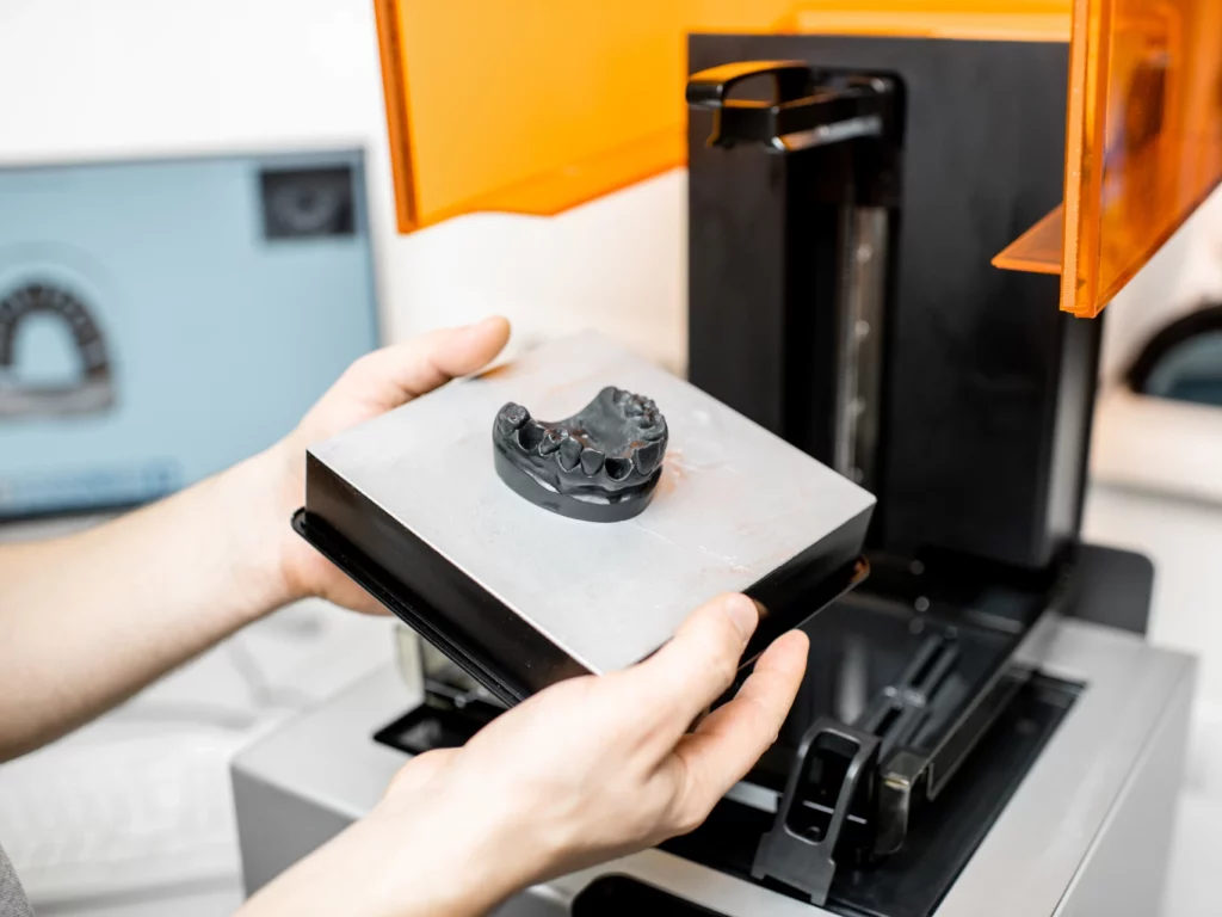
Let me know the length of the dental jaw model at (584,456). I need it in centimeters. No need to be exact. Approximately 6 cm.
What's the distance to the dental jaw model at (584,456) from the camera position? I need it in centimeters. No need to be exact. Approximately 62 cm.
